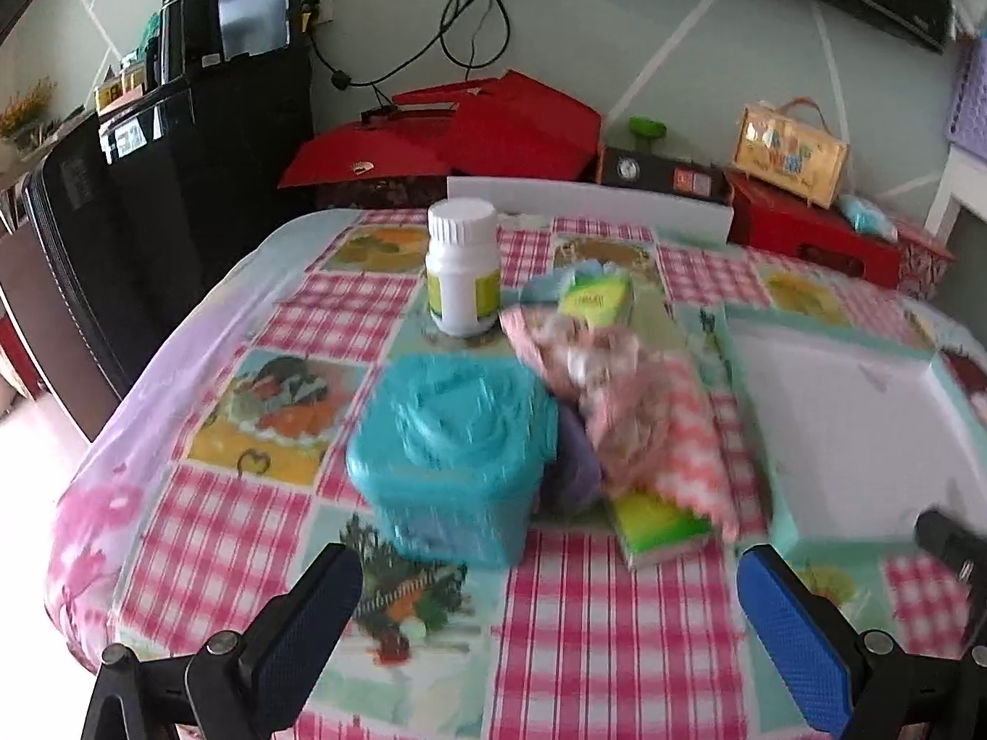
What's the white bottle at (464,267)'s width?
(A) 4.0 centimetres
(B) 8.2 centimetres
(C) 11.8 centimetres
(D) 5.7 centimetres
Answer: (D)
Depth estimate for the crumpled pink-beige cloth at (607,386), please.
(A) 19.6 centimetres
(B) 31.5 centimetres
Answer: (A)
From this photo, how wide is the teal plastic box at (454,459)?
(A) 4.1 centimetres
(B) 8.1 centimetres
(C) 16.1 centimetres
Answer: (B)
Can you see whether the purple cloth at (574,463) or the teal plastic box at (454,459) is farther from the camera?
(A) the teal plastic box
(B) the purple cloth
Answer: (B)
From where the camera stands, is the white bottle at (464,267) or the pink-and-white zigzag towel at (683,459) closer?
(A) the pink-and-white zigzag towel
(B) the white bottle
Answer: (A)
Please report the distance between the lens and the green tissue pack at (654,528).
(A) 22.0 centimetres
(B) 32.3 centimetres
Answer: (A)
